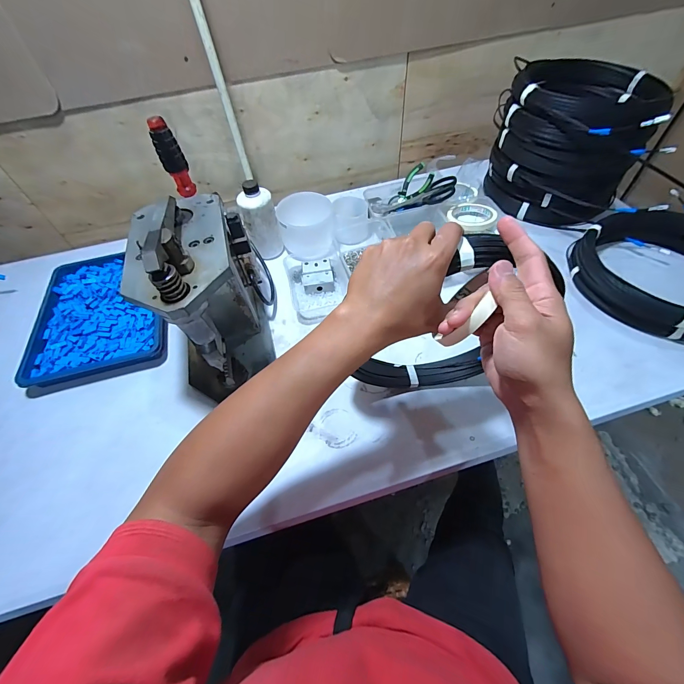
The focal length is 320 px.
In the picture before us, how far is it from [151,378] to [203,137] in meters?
0.626

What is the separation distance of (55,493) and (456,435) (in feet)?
1.961

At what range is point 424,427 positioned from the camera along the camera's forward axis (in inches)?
19.06

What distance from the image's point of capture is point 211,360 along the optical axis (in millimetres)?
458

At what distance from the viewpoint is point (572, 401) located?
0.813 ft

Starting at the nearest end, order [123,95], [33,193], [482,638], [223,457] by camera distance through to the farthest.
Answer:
[223,457] < [482,638] < [123,95] < [33,193]

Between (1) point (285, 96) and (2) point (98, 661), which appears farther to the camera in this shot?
(1) point (285, 96)

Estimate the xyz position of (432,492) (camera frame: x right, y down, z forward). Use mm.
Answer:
(310, 513, 1090)

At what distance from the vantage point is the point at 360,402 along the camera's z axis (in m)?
0.518

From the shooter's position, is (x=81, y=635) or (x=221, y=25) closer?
(x=81, y=635)

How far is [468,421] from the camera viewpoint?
48.2 centimetres

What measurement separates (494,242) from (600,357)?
0.392 metres

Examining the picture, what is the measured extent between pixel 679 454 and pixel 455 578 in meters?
1.069

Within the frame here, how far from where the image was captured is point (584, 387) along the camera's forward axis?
0.503 metres

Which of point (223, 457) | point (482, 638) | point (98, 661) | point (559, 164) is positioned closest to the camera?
point (98, 661)

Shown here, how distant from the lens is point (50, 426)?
20.80 inches

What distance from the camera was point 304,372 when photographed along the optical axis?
287mm

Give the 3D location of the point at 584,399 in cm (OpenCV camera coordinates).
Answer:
(37.4, 8.9, 49.2)

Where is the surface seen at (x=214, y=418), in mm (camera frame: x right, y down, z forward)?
(-116, 69, 290)

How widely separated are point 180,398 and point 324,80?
0.804 m

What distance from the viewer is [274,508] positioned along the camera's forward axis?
43.1 centimetres

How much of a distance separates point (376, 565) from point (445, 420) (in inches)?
27.87

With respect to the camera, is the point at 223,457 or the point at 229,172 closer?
the point at 223,457
